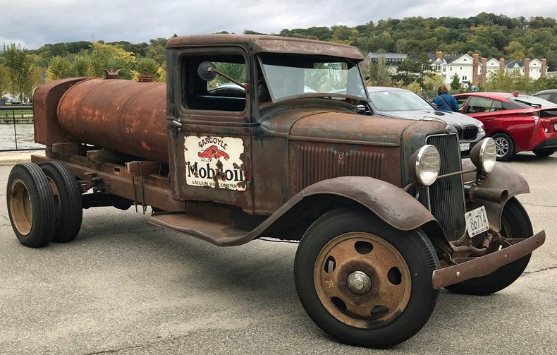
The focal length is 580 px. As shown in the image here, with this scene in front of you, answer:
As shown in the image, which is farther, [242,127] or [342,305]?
[242,127]

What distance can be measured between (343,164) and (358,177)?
1.16ft

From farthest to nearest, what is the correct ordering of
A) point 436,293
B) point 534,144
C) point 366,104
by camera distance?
point 534,144 > point 366,104 > point 436,293

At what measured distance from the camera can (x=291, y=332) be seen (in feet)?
12.3

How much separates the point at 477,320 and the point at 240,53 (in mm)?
2573

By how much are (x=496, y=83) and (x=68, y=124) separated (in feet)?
211

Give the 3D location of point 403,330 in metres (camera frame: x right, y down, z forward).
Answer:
(0.73, 0.89, 3.38)

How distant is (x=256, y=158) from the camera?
436cm

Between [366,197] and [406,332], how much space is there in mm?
814

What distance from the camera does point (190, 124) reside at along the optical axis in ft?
15.3

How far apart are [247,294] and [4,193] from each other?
6012 millimetres

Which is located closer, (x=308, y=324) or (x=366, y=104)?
(x=308, y=324)

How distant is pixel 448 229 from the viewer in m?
4.08

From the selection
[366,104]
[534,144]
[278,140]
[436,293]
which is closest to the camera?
[436,293]

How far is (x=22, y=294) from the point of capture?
14.9 feet

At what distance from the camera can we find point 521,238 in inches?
176

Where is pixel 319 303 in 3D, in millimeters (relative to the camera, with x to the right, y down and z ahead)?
(254, 778, 3592)

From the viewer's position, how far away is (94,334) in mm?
3740

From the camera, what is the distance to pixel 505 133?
1309 centimetres

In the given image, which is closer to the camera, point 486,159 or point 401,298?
point 401,298

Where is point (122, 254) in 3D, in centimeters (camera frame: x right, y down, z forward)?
(-154, 76, 576)

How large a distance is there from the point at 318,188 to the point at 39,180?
11.3ft

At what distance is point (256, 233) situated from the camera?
4098 mm
